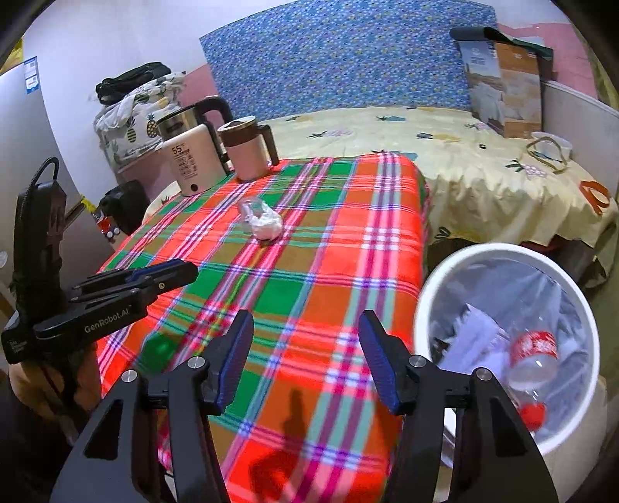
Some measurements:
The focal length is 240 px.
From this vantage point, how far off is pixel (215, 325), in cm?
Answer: I'd say 23.5 cm.
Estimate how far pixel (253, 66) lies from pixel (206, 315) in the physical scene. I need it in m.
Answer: Straight line: 1.599 m.
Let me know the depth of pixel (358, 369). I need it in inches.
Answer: 6.8 in, roughly.
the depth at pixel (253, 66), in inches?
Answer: It's about 45.6 in away.
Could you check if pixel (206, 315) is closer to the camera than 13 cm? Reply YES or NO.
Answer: NO
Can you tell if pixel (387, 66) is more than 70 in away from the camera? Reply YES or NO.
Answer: NO
